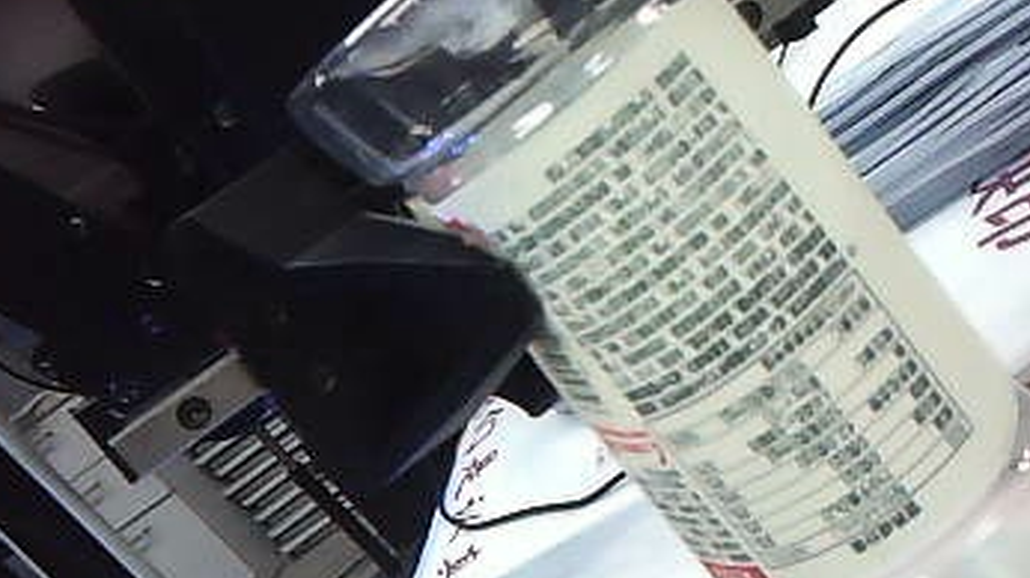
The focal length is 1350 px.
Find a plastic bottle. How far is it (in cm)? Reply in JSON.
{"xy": [564, 96], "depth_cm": 17.5}
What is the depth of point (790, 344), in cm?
18.6
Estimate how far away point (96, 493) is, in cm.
341.0
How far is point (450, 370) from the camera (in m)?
0.224
